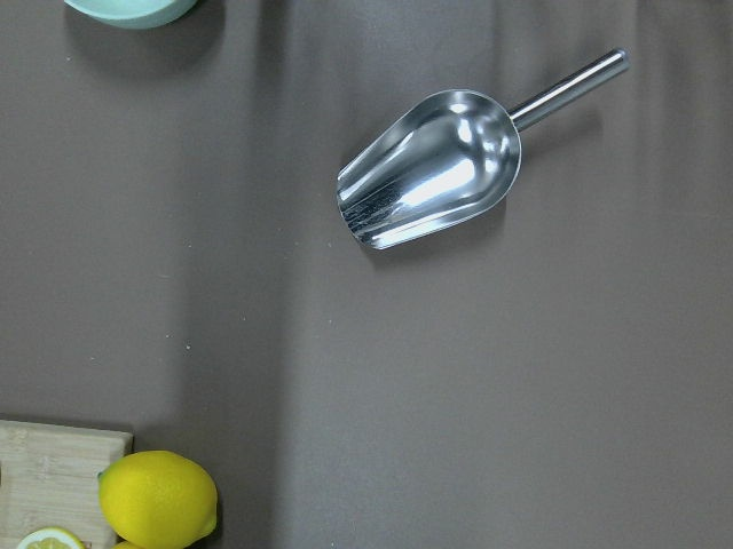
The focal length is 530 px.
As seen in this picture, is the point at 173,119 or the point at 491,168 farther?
the point at 173,119

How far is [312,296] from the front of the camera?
17.20 inches

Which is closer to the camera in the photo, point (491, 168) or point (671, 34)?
point (491, 168)

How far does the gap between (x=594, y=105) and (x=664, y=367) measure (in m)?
0.224

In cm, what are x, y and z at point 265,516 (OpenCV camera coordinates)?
(-8.4, 19.9, 43.1)

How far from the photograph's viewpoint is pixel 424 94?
0.442 meters

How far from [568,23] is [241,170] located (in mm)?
301

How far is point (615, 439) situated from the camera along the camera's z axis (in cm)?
43.2

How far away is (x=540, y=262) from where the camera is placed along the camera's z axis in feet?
1.435

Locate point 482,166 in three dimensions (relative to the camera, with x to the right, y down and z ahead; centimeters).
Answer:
(8.9, -8.3, 41.3)

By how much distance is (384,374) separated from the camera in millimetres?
435

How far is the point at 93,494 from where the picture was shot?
1.363 feet

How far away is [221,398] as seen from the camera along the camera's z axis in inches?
17.10

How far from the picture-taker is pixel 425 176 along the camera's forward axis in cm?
41.3

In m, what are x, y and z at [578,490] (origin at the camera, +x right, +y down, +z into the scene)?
(0.172, 0.177, 0.431)

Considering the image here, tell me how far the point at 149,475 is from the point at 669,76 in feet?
1.702

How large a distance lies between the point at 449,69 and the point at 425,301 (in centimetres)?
19.5

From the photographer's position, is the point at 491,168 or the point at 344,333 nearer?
the point at 491,168

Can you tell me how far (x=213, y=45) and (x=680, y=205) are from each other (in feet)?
1.350

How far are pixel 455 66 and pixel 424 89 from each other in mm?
32

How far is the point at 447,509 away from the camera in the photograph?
431 millimetres
